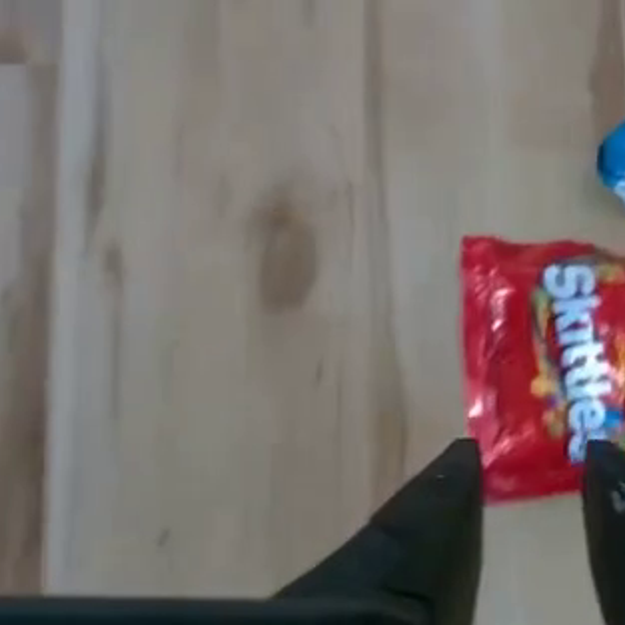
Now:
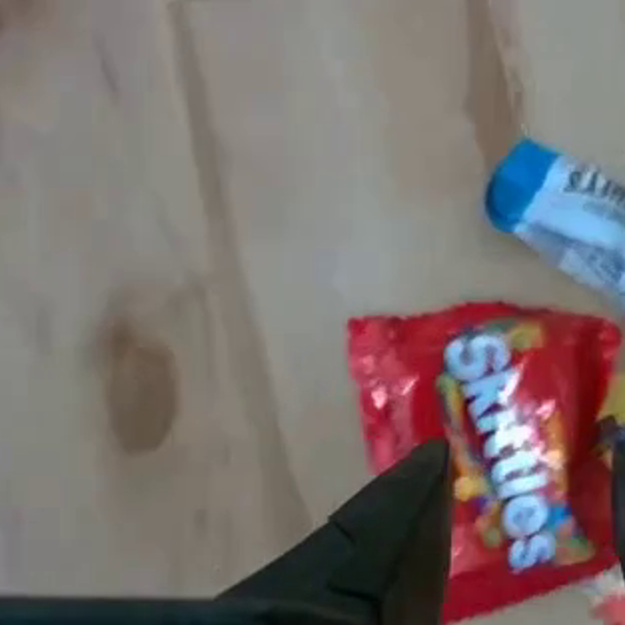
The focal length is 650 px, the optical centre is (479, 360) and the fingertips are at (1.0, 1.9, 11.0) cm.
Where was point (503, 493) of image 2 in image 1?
[572, 395]
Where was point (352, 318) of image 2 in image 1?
[467, 235]
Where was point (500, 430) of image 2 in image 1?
[577, 344]
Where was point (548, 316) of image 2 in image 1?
out of view
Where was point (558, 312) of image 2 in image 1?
out of view
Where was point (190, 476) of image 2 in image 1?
[314, 338]
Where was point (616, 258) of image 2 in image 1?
out of view
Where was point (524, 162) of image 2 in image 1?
out of view
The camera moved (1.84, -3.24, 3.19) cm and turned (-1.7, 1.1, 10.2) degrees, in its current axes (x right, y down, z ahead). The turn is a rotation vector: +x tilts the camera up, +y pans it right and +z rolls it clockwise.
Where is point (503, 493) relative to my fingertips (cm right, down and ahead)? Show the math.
In image 1: (572, 395)
Lens distortion: small
Corrected for the turn = (572, 395) rotated by (1.7, -1.1, -10.2) degrees = (562, 360)
Shift in y = 360 - 493 = -133 px
Pixels from centre = 360 - 360 = 0 px
Depth = (focal length * move down - pixels from centre * move ahead) / shift = (650 * (-3.24) - 0 * 3.19) / (-133) = (-2106 - 0) / (-133) = -2106 / (-133) = 15.8 cm
Right of the camera = (x - centre x) * depth / focal length = (503 - 479) * 15.8 / 650 = 0.6 cm
Down from the camera = (y - centre y) * depth / focal length = (493 - 360) * 15.8 / 650 = 3.2 cm
Offset = (right, down, depth) - fingertips = (0.6, 3.2, 15.8) - (1.0, 1.9, 11.0) = (-0.4, 1.3, 4.8) cm
Between the fingers? no
